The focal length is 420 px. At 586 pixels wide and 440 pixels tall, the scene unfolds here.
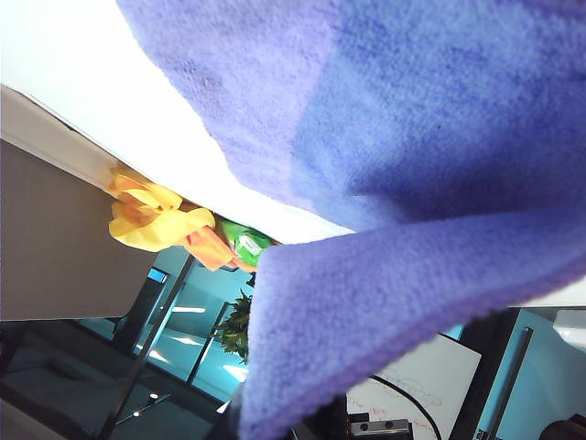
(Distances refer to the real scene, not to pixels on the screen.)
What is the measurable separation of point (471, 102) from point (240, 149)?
6.92 inches

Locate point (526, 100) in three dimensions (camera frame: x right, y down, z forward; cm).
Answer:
(5.6, -2.9, 10.4)

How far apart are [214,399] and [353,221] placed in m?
5.019

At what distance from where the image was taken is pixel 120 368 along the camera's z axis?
4.778m

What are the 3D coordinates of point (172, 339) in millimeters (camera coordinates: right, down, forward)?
(-1433, 1376, 4763)

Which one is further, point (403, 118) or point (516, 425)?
point (516, 425)

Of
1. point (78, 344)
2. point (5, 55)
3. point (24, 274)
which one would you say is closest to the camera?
point (5, 55)

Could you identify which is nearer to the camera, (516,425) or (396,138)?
(396,138)

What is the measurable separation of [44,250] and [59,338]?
4.710 metres

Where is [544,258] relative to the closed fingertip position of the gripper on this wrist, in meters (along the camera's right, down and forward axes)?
(0.080, -0.026, 0.026)

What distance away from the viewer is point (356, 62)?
0.120 meters

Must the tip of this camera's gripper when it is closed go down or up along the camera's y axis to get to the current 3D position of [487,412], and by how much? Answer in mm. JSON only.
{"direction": "down", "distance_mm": 1438}

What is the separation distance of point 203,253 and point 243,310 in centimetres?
21.5

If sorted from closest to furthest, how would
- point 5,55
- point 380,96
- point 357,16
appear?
1. point 357,16
2. point 380,96
3. point 5,55

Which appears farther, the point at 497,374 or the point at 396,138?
the point at 497,374

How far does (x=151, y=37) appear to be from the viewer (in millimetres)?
150

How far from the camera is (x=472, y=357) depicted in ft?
9.369

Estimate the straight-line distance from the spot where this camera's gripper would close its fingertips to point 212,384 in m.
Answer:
5.154

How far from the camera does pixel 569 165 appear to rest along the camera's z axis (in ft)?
0.399

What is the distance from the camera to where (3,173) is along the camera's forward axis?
620 millimetres

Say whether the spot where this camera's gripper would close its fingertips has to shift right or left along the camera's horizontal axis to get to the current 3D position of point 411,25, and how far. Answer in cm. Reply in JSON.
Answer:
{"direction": "right", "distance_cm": 3.5}

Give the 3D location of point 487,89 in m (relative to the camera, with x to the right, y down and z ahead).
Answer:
(0.048, -0.033, 0.106)

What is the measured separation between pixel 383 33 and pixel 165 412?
4992 mm

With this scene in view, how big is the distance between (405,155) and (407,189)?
0.110 ft

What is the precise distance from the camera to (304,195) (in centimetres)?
29.4

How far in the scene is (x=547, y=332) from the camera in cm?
320.2

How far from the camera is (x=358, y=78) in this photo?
127 millimetres
